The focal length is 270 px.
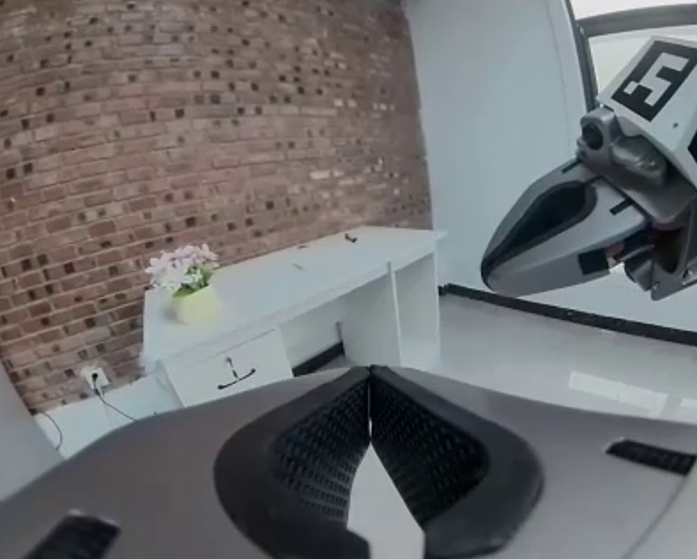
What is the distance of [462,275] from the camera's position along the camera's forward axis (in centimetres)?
212.1

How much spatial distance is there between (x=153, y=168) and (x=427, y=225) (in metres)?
1.866

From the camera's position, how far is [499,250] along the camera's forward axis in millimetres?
171

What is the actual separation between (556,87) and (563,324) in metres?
1.547

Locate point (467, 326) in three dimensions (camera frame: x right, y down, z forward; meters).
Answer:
(0.809, 0.341, 1.752)

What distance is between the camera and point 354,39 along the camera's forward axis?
1.306m

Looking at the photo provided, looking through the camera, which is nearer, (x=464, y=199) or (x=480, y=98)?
(x=480, y=98)

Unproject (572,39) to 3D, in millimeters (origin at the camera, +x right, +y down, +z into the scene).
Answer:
(1286, -1329, 847)

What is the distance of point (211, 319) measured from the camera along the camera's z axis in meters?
0.724

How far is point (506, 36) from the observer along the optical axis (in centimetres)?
109.8

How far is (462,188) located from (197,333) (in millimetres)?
1886

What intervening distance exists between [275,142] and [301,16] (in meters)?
0.801

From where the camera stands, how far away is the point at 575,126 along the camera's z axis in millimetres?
1086

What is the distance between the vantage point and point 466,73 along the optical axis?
4.628 ft

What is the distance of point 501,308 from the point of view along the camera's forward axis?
1.874 meters

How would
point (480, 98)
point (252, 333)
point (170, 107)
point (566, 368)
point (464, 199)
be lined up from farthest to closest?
point (464, 199) > point (480, 98) > point (566, 368) > point (170, 107) > point (252, 333)

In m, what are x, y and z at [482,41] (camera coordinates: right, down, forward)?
(0.883, -1.565, 1.223)

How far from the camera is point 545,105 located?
1154 mm

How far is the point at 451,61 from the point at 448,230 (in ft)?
4.329

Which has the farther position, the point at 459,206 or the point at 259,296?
the point at 459,206

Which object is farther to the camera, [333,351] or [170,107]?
[333,351]

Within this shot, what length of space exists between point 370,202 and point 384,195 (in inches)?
5.39

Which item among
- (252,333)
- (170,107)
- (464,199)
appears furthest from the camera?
(464,199)
